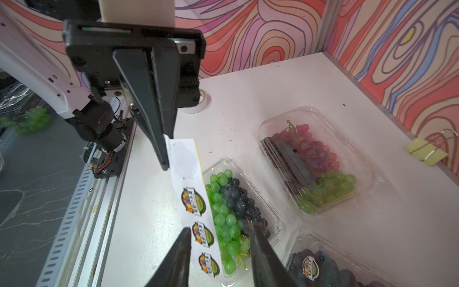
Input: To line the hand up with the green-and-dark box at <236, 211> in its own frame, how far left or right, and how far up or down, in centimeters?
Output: right: 2 cm / down: 15 cm
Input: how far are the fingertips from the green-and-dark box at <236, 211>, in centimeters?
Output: about 21 cm
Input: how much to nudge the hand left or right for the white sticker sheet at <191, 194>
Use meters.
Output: left: 0.02 m
